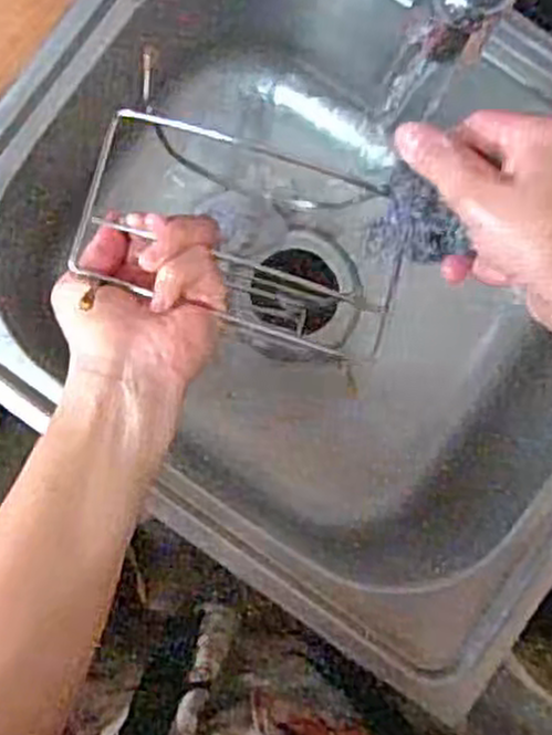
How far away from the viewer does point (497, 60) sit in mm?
551

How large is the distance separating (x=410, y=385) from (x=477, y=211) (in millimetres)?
296

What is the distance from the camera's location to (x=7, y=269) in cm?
52.6

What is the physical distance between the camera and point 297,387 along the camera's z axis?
694 mm

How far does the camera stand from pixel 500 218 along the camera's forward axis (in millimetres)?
394

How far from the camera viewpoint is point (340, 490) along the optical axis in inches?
26.57

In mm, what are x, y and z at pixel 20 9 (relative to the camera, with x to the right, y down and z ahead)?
(-162, -228, 523)

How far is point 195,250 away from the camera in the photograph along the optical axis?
44.3cm

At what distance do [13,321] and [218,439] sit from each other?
0.722 ft

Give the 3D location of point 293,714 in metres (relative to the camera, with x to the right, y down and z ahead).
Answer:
(0.008, 0.201, 0.513)

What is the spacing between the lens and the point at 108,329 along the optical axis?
16.47 inches

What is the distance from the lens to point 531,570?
538 millimetres

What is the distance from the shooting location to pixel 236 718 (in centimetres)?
48.8

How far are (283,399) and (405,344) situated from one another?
10.4cm

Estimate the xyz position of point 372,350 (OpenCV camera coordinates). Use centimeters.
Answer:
(7.3, -1.4, 69.1)
